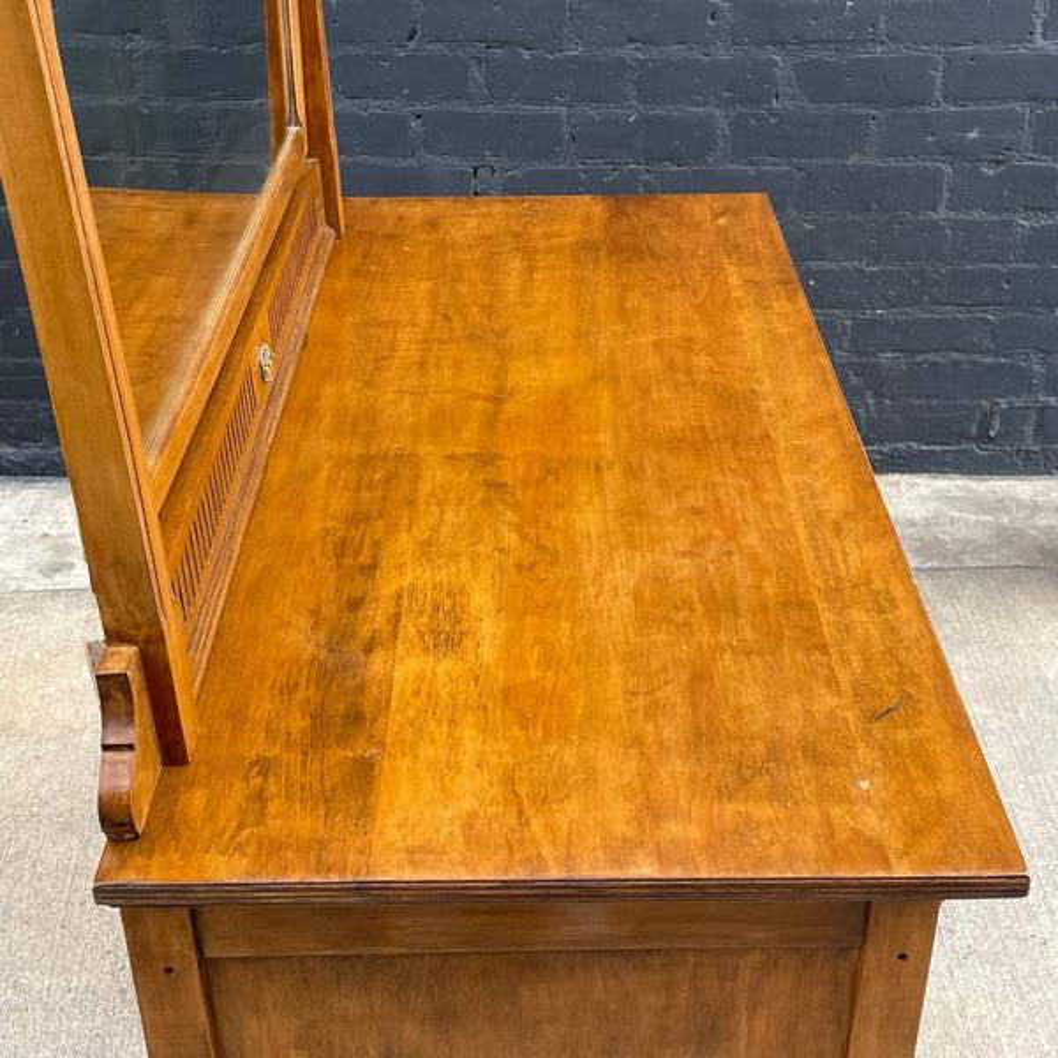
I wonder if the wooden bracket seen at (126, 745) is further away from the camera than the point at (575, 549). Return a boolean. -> False
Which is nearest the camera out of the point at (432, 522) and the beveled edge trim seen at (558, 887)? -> The beveled edge trim seen at (558, 887).
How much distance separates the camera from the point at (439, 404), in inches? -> 68.7 in.
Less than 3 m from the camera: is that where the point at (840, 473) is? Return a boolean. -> True
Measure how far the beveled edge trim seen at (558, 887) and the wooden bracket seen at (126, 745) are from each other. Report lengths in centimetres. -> 26.8 cm.
